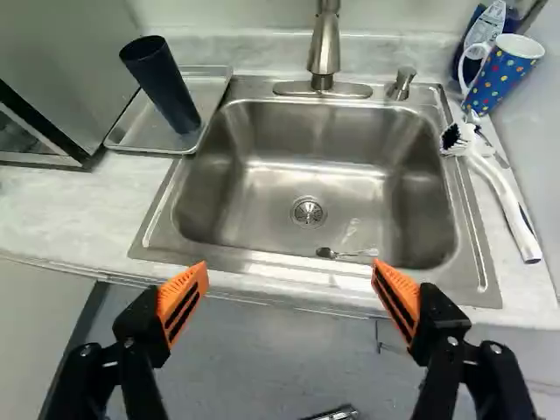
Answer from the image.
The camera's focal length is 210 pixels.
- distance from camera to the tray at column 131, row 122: 53.0 cm
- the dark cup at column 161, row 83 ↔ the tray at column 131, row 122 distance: 21.2 cm
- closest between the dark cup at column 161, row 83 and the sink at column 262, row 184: the dark cup
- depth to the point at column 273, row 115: 57.8 cm
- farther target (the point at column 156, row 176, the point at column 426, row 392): the point at column 156, row 176
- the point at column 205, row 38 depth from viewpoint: 54.6 cm
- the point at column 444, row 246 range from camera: 37.4 cm
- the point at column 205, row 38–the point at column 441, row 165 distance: 66.0 cm
